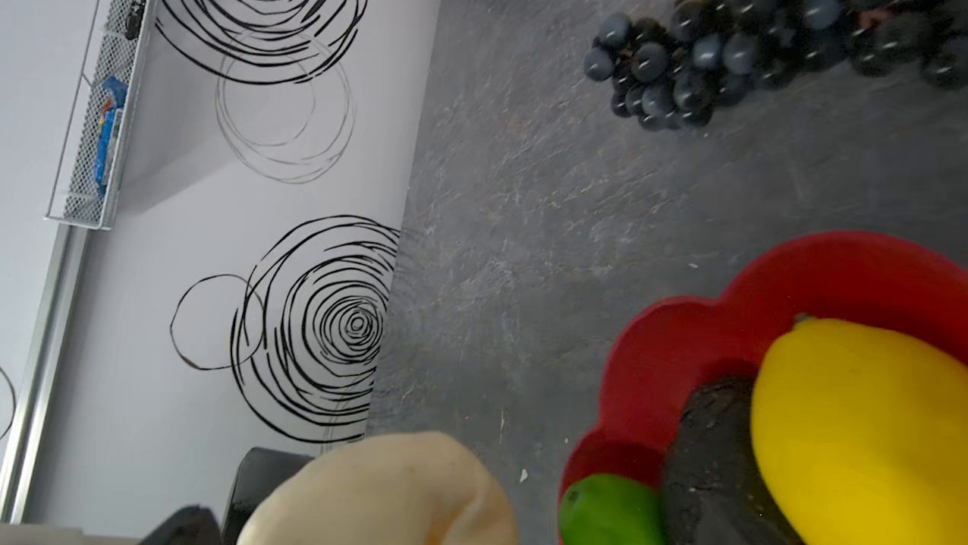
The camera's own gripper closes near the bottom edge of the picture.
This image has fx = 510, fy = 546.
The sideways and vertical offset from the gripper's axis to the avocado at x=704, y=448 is 9.6 cm to the right and 7.2 cm down.
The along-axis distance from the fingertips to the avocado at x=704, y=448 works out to 8.5 cm.
